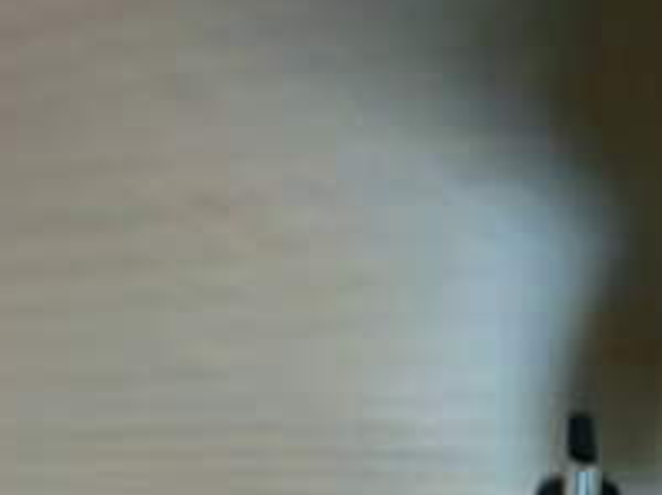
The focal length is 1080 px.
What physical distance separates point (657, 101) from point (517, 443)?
35 mm

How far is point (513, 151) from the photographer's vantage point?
76 mm

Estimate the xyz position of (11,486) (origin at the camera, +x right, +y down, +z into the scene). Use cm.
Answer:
(-3.3, 2.6, 12.1)

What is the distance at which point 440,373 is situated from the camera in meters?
0.091

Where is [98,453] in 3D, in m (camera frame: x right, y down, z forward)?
(-0.023, 0.021, 0.113)

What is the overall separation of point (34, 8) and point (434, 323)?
3.7 centimetres

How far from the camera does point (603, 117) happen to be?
7.2 centimetres

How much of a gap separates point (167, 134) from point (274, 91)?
0.010 meters

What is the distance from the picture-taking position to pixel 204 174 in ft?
0.286

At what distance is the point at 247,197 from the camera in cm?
8.7

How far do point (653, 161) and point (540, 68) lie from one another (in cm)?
1.0

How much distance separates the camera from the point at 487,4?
0.071 metres

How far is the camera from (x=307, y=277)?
0.294 ft

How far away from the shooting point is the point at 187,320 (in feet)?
0.320

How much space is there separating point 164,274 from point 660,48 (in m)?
0.047

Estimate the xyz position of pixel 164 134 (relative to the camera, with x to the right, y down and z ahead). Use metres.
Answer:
(-0.012, -0.008, 0.086)

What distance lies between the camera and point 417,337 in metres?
0.089

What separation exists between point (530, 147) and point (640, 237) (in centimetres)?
1.0
